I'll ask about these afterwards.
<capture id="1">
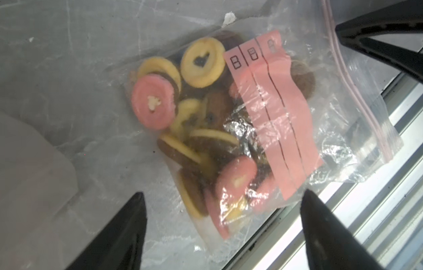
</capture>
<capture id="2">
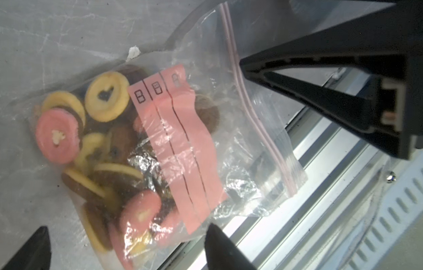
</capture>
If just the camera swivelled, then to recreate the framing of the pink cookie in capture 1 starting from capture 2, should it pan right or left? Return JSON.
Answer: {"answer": "left"}
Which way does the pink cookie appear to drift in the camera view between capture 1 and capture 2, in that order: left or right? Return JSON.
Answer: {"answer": "left"}
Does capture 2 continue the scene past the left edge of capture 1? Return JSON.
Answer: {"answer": "no"}
